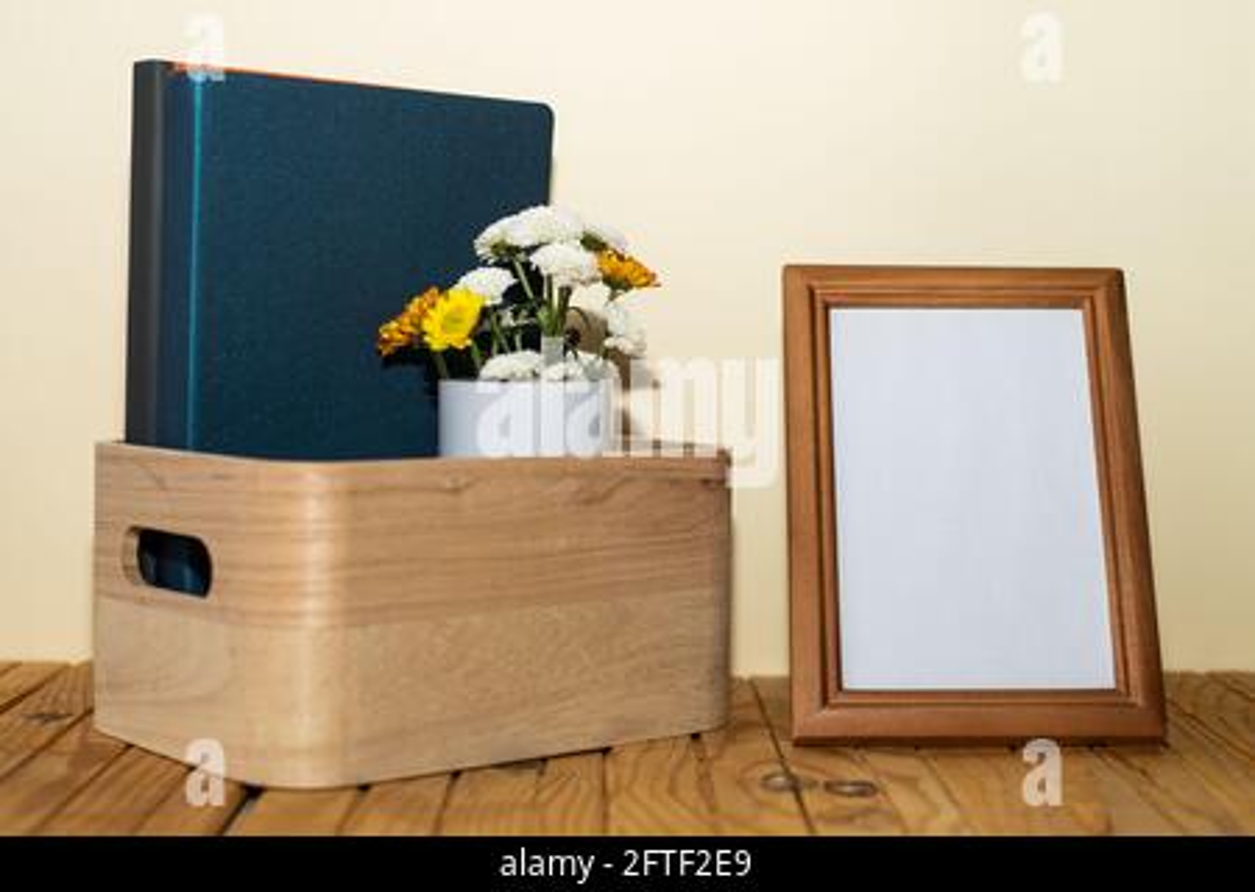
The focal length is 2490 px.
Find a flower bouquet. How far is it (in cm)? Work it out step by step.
Location: (528, 335)
Edge pixels: (450, 452), (601, 227)
Span in pixels = sqrt((601 - 450)^2 + (452 - 227)^2) = 271 px
Real span ≈ 13.6 cm
Depth = focal length * real span / span in pixels = 2490 * 13.6 / 271 = 125.0 cm
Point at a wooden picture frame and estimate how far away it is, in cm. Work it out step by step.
Location: (824, 539)
Edge pixels: (918, 271), (1002, 740)
Span in pixels = sqrt((1002 - 918)^2 + (740 - 271)^2) = 476 px
Real span ≈ 23.6 cm
Depth = focal length * real span / span in pixels = 2490 * 23.6 / 476 = 123.5 cm
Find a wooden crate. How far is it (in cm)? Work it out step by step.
Location: (408, 611)
Edge pixels: (96, 617), (726, 600)
Span in pixels = sqrt((726 - 96)^2 + (617 - 600)^2) = 630 px
Real span ≈ 29.4 cm
Depth = focal length * real span / span in pixels = 2490 * 29.4 / 630 = 116.2 cm
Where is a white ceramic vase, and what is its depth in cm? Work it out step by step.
Location: (525, 419)
Edge pixels: (442, 419), (614, 416)
Span in pixels = sqrt((614 - 442)^2 + (419 - 416)^2) = 172 px
Real span ≈ 8.5 cm
Depth = focal length * real span / span in pixels = 2490 * 8.5 / 172 = 123.1 cm
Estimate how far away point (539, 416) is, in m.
1.220
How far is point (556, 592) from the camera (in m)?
1.185
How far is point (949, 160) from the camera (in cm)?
140.9
